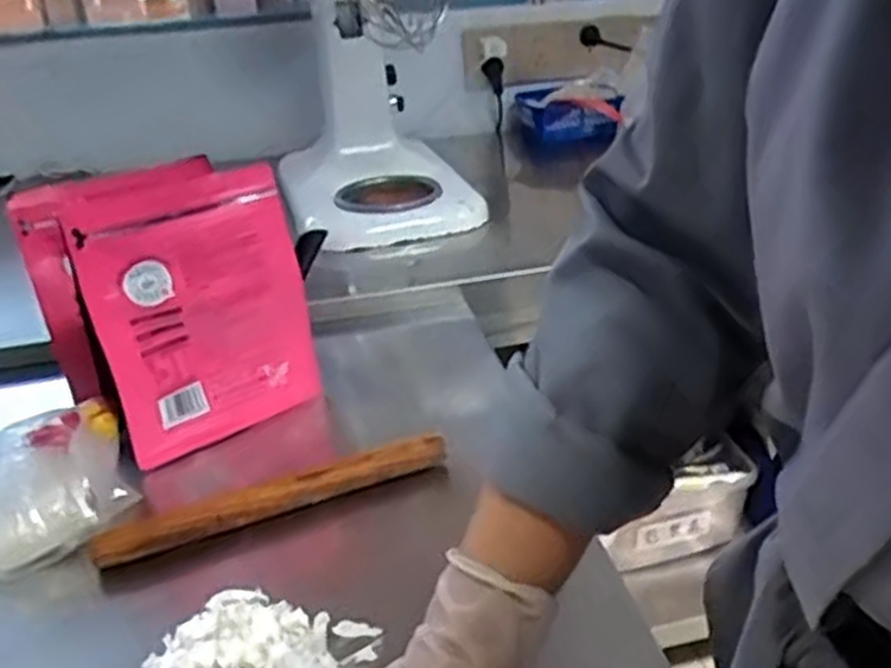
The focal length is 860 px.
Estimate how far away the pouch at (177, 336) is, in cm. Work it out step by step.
Opposite edges: (163, 184), (229, 439)
Physical size ≈ 19.9 cm
Apparent size = √((229 − 163)² + (439 − 184)²) = 263 px
Distance from the camera = focal length × physical size / apparent size = 860 × 19.9 / 263 = 65.1 cm
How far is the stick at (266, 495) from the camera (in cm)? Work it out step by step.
Opposite edges: (89, 553), (445, 444)
Physical size ≈ 25.0 cm
Apparent size = √((445 − 89)² + (553 − 444)²) = 372 px
Distance from the camera = focal length × physical size / apparent size = 860 × 25.0 / 372 = 57.8 cm
